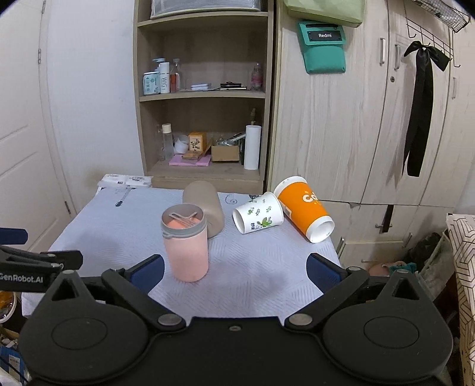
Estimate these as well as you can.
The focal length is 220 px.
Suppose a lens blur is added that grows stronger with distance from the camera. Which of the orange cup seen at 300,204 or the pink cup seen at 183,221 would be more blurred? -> the orange cup
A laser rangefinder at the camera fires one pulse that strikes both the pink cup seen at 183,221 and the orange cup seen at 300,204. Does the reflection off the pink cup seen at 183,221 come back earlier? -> yes
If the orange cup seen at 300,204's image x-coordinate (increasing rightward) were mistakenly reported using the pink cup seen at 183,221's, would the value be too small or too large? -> too small
